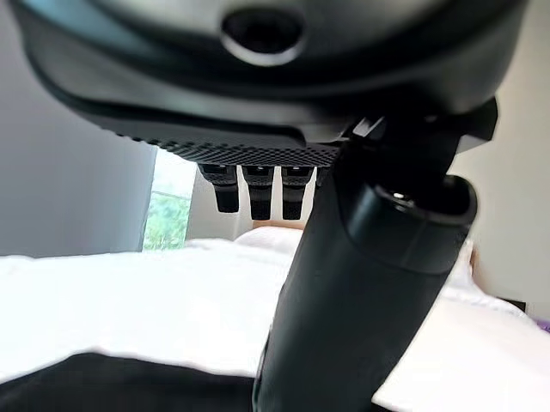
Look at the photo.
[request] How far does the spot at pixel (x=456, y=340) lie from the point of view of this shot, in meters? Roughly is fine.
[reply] Approx. 0.55 m
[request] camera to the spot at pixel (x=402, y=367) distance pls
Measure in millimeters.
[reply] Approx. 403 mm
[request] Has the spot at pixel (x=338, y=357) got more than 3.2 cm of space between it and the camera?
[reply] Yes
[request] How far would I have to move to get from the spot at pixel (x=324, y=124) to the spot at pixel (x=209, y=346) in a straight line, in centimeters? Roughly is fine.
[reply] Approx. 41 cm
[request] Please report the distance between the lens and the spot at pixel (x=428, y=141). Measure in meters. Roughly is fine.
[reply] Approx. 0.05 m
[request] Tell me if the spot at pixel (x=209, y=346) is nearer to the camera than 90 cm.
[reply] Yes
